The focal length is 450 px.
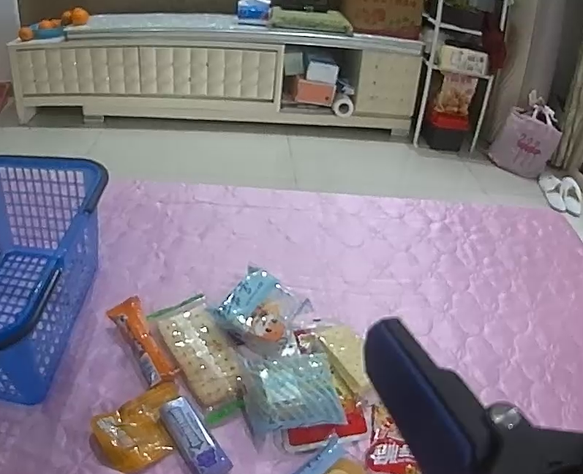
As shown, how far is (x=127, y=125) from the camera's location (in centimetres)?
164.1

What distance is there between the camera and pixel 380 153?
169.5cm

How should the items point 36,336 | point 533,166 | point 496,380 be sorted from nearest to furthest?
point 36,336, point 496,380, point 533,166

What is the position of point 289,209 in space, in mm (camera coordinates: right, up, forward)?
(-3, 38, 620)

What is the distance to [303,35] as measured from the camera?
1511mm

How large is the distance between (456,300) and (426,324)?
0.063 metres

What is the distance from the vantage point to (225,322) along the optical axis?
401 millimetres

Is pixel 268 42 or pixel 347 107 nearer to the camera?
pixel 268 42

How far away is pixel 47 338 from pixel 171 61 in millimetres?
1429

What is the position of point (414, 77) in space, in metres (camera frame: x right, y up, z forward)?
(0.515, 0.606, 1.666)

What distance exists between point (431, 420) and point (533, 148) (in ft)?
6.163

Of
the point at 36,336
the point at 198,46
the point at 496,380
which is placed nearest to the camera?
the point at 36,336

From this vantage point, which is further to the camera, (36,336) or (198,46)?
(198,46)

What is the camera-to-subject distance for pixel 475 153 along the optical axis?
181.0 cm

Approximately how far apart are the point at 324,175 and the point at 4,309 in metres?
1.244

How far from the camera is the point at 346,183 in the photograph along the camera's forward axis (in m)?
1.509

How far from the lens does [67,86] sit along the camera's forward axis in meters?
1.516

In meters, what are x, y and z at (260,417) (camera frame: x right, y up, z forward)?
(-0.019, -0.145, 0.341)

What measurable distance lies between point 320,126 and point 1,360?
1.663 m

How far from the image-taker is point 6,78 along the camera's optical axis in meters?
1.713

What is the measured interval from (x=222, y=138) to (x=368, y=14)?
747 mm

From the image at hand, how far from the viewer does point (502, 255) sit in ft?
1.974
